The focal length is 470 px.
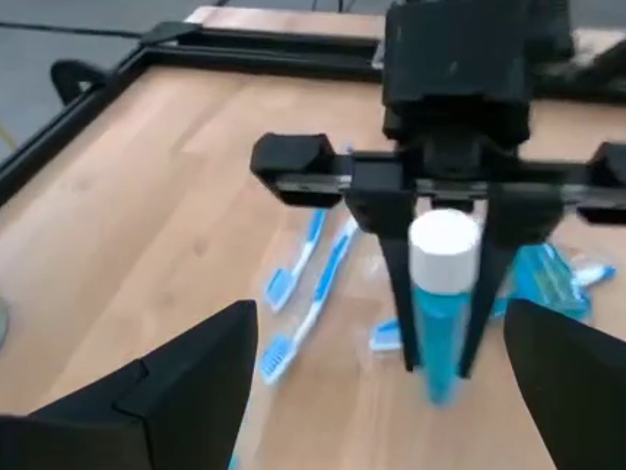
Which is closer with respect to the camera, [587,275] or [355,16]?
[587,275]

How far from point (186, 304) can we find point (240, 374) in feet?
0.854

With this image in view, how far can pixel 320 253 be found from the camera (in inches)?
14.18

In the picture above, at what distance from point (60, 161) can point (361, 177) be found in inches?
15.33

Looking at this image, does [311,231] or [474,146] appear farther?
[311,231]

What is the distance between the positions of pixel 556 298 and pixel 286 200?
6.91 inches

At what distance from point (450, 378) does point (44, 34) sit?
333.2cm

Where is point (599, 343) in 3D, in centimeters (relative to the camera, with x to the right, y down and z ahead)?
(4.9, 1.8, 7.8)

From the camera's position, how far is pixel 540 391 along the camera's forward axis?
9.0 cm

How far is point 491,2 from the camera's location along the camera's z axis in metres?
0.150

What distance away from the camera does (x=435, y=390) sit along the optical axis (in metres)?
0.215

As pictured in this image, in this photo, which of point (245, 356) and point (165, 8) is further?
point (165, 8)

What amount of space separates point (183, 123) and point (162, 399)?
18.75 inches

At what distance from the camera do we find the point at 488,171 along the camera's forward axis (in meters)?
0.196

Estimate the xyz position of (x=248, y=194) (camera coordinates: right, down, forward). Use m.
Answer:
(-0.055, -0.035, 0.416)

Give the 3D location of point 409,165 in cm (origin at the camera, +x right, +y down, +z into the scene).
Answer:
(4.2, -3.0, 20.2)

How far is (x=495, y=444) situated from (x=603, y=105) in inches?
14.88

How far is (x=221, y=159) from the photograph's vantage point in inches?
17.87

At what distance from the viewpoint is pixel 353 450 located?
0.262m

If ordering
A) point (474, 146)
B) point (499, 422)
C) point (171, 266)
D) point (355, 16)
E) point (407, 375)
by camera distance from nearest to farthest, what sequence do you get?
point (474, 146) → point (499, 422) → point (407, 375) → point (171, 266) → point (355, 16)

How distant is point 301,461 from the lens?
260mm

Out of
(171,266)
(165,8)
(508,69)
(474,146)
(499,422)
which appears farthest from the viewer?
(165,8)

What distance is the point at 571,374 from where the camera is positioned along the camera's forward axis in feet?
0.260
